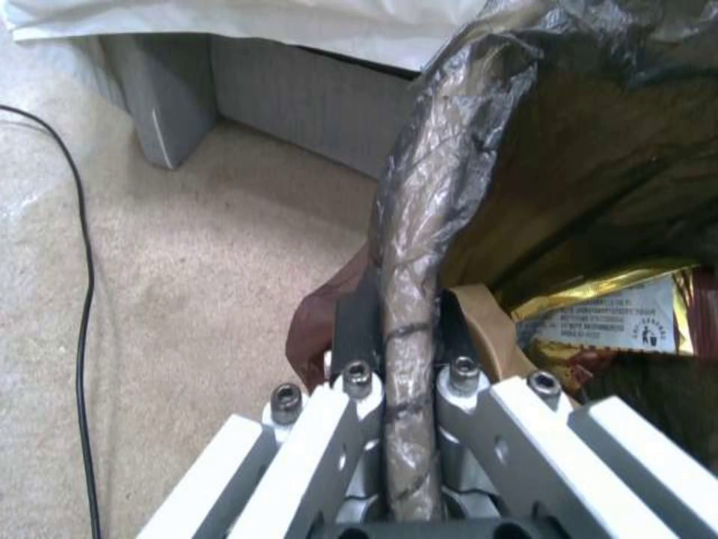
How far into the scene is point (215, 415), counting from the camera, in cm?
43.1 cm
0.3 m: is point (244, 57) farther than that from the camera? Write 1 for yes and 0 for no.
1
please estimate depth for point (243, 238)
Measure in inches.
22.9 in
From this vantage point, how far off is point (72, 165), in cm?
61.5 cm
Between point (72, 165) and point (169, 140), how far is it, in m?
0.170 m
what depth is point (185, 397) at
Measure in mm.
437 mm
